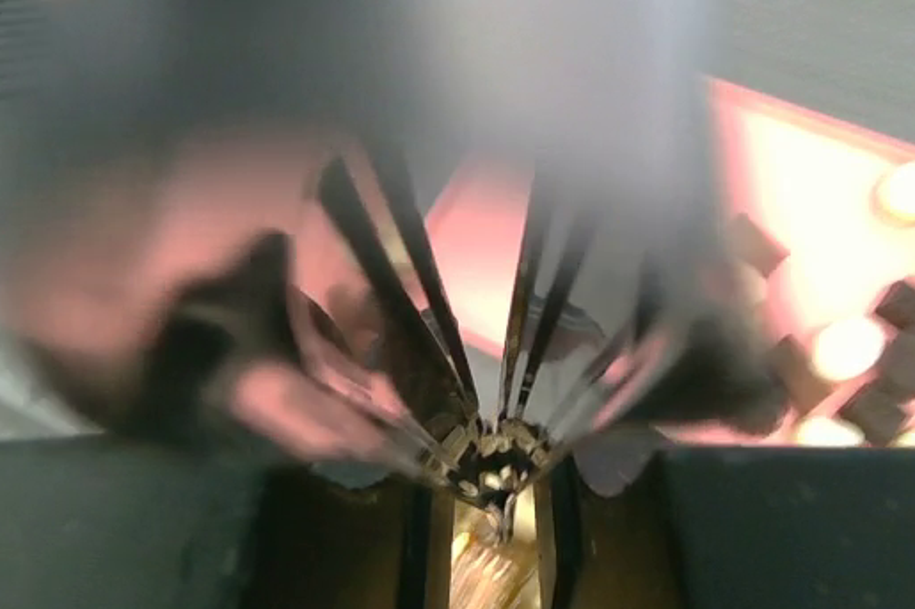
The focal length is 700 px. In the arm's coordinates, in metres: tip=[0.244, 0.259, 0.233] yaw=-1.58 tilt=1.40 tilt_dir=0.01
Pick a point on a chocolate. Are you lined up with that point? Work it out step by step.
Chocolate: pixel (907, 306)
Going straight down, the gripper lands at: (542, 523)
Gap right in the picture ≈ 0.193 m
Gap up in the picture ≈ 0.104 m
Picture right, in the arm's axes = (cos(yaw), sin(yaw)) = (cos(-1.58), sin(-1.58)) = (-0.009, -1.000)
Picture up, in the arm's axes = (-sin(yaw), cos(yaw)) = (1.000, -0.009)
Move = gap right · picture right + gap up · picture up = 0.193 · (-0.009, -1.000) + 0.104 · (1.000, -0.009) = (0.102, -0.194) m
New position = tip + move = (0.244, 0.259) + (0.102, -0.194) = (0.346, 0.065) m
Distance to move = √(0.102² + (-0.194)²) = 0.219 m
Lined up (within 0.02 m)? 0.219 ≥ 0.02, so no
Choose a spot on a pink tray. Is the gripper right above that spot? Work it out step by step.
Pink tray: pixel (803, 173)
Going straight down, the gripper lands at: (542, 523)
Gap right in the picture ≈ 0.161 m
Gap up in the picture ≈ 0.197 m
Picture right, in the arm's axes = (cos(yaw), sin(yaw)) = (cos(-1.58), sin(-1.58)) = (-0.009, -1.000)
Picture up, in the arm's axes = (-sin(yaw), cos(yaw)) = (1.000, -0.009)
Move = gap right · picture right + gap up · picture up = 0.161 · (-0.009, -1.000) + 0.197 · (1.000, -0.009) = (0.196, -0.163) m
New position = tip + move = (0.244, 0.259) + (0.196, -0.163) = (0.440, 0.096) m
Distance to move = √(0.196² + (-0.163)²) = 0.255 m
Lined up (within 0.02 m)? 0.255 ≥ 0.02, so no
